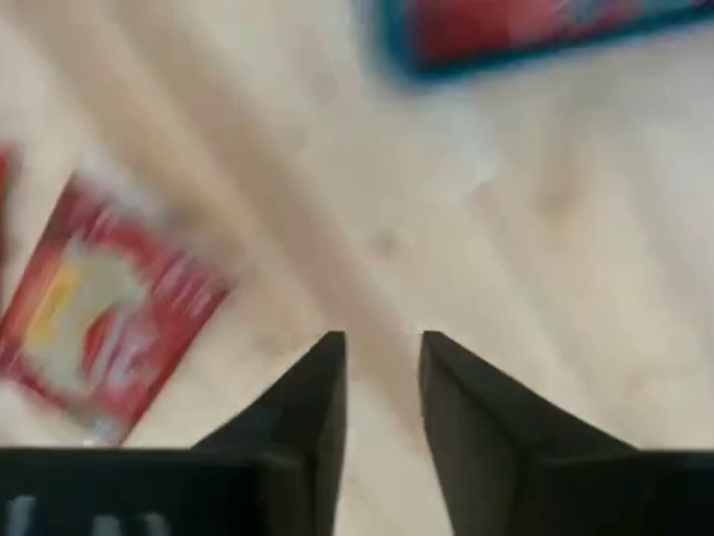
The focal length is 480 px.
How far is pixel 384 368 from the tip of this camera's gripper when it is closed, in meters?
0.18

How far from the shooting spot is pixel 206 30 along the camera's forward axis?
23.7 centimetres

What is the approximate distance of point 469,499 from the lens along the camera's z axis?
78 mm

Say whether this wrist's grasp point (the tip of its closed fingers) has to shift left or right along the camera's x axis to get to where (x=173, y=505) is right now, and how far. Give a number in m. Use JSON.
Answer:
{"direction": "left", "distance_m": 0.018}

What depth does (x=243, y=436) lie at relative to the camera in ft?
0.20

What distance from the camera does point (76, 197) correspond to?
26.6 centimetres

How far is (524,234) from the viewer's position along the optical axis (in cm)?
25.4

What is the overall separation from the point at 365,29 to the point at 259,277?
0.459 ft

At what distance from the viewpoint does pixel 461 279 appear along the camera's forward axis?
0.873ft

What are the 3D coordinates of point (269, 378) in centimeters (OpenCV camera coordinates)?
(-5.3, 6.7, 29.2)

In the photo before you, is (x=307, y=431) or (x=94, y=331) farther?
(x=94, y=331)

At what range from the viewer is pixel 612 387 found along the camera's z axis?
0.28 m

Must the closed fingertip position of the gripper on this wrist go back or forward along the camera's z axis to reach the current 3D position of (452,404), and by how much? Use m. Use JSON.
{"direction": "back", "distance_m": 0.027}

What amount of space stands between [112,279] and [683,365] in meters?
0.33

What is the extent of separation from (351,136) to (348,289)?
0.272 feet

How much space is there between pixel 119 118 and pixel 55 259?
0.309 ft

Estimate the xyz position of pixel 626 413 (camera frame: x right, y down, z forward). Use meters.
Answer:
(0.153, 0.082, 0.281)

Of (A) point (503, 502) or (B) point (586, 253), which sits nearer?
(A) point (503, 502)

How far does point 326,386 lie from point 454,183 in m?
0.20

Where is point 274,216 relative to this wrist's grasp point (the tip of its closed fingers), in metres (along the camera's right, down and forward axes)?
(-0.050, -0.047, 0.153)

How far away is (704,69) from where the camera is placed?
231mm

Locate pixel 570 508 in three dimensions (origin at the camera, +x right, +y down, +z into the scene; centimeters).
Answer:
(2.2, 2.5, 5.0)

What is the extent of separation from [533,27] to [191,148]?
0.18 metres

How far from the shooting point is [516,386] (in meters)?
0.08

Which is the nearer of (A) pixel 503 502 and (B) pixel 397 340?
(A) pixel 503 502
